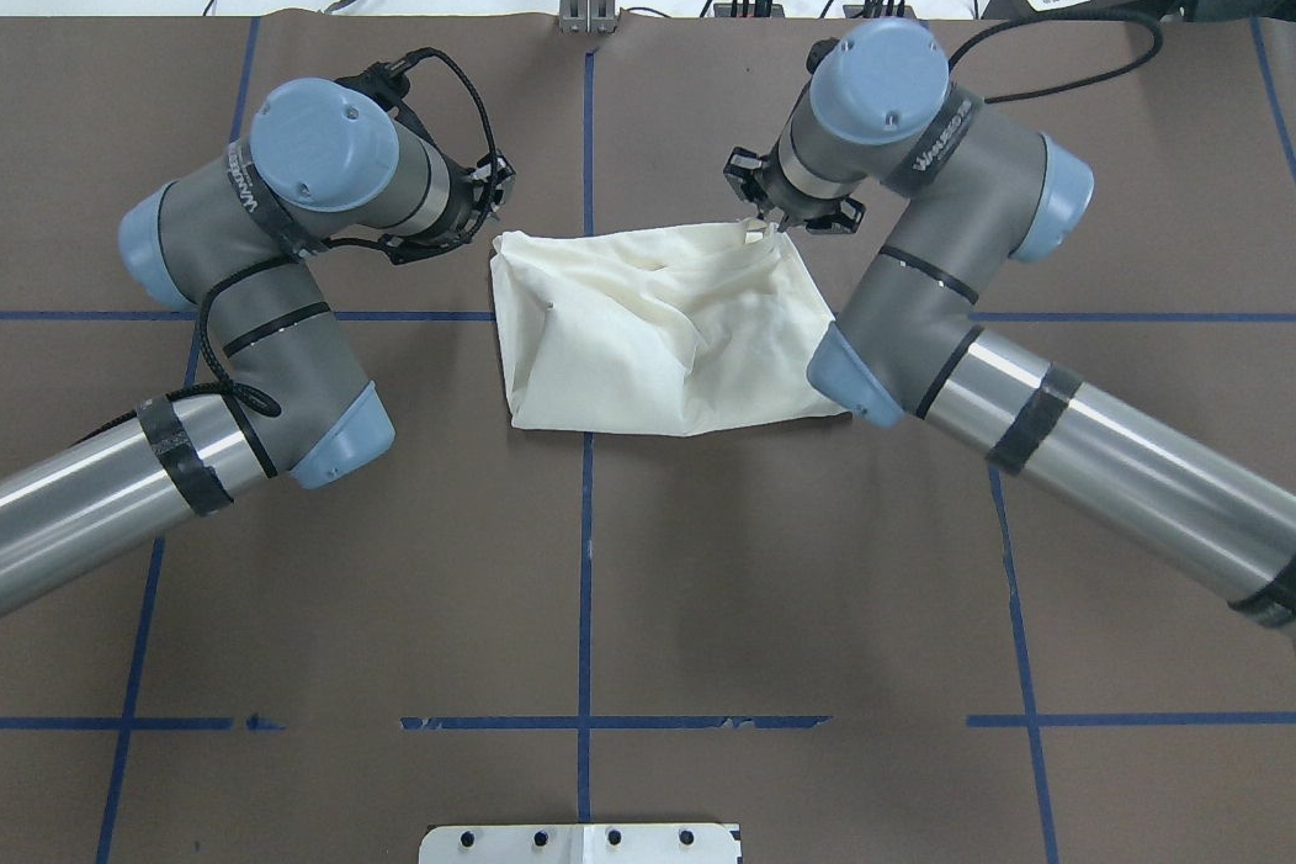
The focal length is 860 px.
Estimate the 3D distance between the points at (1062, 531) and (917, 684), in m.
0.210
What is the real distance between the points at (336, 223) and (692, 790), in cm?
54.0
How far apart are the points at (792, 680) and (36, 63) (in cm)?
108.2
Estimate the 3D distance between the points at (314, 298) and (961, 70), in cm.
82.9
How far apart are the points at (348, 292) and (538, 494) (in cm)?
30.1
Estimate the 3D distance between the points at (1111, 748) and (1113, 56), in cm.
78.3
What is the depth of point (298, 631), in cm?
78.7
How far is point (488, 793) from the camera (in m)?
0.734
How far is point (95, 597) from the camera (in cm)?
78.9
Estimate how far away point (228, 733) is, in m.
0.749
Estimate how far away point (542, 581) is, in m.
0.798
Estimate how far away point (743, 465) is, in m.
0.843
